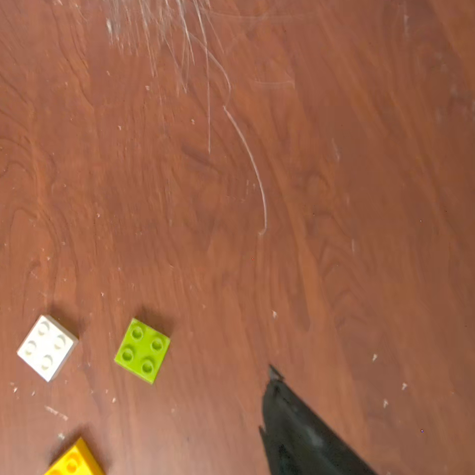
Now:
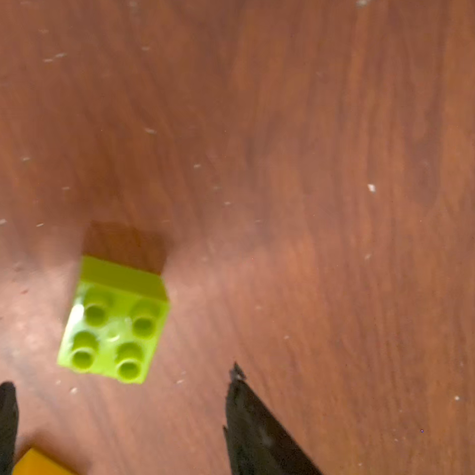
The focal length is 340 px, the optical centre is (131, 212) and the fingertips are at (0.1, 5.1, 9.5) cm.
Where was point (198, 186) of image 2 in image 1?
[190, 296]
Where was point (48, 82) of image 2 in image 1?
[134, 242]
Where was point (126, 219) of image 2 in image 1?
[156, 305]
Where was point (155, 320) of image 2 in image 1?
[163, 346]
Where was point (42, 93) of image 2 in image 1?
[131, 245]
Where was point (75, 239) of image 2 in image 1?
[132, 310]
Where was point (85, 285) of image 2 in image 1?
[133, 321]
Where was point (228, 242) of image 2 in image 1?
[203, 327]
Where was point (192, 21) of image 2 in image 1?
[192, 230]
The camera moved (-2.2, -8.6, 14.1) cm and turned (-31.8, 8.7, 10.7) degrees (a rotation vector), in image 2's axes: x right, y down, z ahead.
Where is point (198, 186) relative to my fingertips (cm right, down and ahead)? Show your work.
Same point in image 1: (190, 296)
Lens distortion: small, but non-square pixels can throw off triangulation
Depth: about 11.9 cm
Right of the camera = (x - centre x) * depth / focal length = (198 - 131) * 11.9 / 340 = 2.3 cm
Down from the camera = (y - centre y) * depth / focal length = (186 - 212) * 11.9 / 340 = -0.9 cm
From the fingertips = (right, down, depth) - fingertips = (2.3, -0.9, 11.9) - (0.1, 5.1, 9.5) = (2.2, -6.0, 2.4) cm
Is that point where the fingertips would close? no
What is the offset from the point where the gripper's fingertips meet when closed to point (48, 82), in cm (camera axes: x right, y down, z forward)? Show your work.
Same point in image 1: (134, 242)
Lens distortion: small, but non-square pixels can throw off triangulation
Depth: about 10.8 cm
Right of the camera: about -2.6 cm
Down from the camera: about -3.8 cm
From the fingertips = (right, down, depth) - fingertips = (-2.6, -3.8, 10.8) - (0.1, 5.1, 9.5) = (-2.7, -8.9, 1.3) cm
Is that point where the fingertips would close? no
